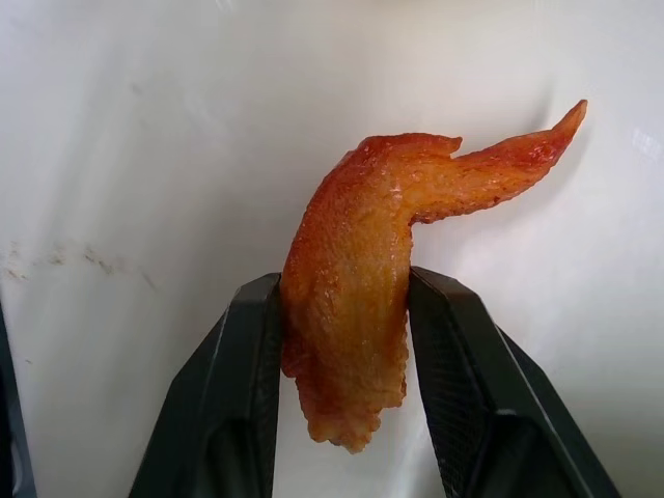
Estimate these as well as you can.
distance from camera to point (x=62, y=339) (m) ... 0.122
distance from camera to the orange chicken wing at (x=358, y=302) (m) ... 0.083
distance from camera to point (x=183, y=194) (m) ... 0.135
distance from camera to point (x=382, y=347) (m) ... 0.085
